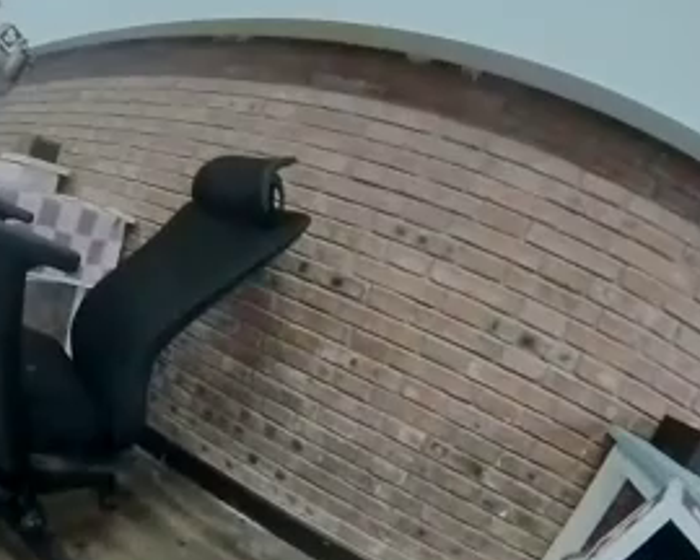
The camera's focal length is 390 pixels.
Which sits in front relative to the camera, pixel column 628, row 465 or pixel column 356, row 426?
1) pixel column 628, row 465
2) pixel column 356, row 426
1
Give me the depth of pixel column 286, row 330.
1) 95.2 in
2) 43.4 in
2
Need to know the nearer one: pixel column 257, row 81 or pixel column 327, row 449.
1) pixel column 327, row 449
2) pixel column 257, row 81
1
